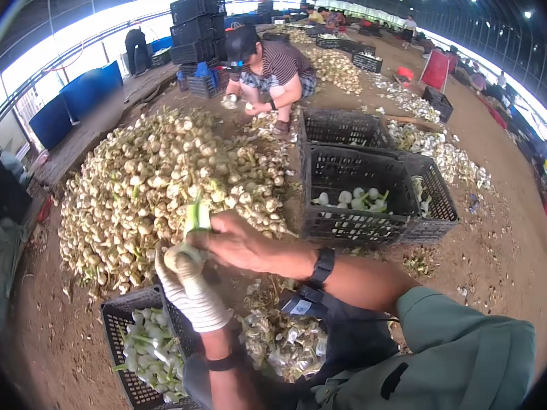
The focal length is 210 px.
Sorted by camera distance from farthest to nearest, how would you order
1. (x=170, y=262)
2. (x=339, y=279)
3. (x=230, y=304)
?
(x=230, y=304)
(x=339, y=279)
(x=170, y=262)

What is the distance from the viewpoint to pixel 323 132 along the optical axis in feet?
3.874

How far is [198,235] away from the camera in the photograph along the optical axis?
10.50 inches

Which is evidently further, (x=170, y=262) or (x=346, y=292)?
(x=346, y=292)

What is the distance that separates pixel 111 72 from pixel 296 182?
3.306m

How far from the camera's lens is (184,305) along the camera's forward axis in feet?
0.791

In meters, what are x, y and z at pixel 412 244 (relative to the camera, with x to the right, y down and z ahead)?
(0.713, 0.209, 0.890)

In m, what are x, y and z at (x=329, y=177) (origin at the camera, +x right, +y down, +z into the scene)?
(0.282, -0.137, 1.034)

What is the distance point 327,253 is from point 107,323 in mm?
771

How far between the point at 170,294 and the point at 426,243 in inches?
46.05

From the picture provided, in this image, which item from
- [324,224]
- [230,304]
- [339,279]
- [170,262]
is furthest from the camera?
[324,224]

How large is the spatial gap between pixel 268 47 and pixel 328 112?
52.6 cm

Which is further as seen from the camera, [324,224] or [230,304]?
[324,224]

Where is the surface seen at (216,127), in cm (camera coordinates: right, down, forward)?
(-43.2, -57.9, 146.4)

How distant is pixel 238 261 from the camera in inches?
10.14

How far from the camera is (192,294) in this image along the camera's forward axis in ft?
0.756

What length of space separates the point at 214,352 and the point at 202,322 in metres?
0.054

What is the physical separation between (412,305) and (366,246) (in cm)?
70.2

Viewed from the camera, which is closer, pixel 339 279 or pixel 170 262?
pixel 170 262

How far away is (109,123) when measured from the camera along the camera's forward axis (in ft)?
4.889

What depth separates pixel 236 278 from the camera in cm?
83.1

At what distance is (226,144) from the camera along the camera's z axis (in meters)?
1.291

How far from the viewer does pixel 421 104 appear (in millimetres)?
1695
